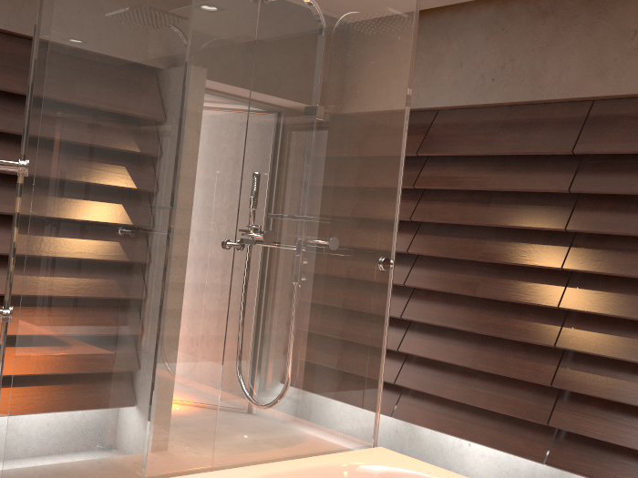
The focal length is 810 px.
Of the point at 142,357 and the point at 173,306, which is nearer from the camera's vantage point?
the point at 173,306

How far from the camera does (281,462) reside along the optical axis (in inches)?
94.4

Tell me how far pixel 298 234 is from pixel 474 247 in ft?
7.03

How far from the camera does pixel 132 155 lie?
3017 mm

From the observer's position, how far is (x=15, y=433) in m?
2.78

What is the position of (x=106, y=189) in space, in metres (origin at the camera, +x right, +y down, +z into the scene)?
(-0.78, -0.18, 2.95)

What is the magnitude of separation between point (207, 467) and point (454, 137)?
281 centimetres

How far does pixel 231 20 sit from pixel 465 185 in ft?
8.07

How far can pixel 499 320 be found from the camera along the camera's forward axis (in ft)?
13.9

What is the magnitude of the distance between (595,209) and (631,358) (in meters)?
0.72

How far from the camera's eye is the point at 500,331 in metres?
4.19

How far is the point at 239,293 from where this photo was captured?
229 cm

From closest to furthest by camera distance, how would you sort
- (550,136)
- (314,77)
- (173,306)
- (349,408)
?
(173,306), (314,77), (349,408), (550,136)

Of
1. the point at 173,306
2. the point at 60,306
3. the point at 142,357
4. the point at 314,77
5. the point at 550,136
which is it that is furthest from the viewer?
the point at 550,136

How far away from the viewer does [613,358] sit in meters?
3.75

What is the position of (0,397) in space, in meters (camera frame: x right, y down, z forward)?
(-0.78, 0.39, 1.96)

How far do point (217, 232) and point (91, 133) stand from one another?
37.0 inches

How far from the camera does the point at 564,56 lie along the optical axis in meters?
4.11

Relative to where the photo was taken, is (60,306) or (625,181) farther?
(625,181)

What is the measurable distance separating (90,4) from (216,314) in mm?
1332

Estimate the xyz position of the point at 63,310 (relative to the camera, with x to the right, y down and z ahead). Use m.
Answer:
(-0.91, 0.25, 2.87)

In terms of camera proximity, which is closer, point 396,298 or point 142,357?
point 142,357

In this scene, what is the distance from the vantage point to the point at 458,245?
445cm
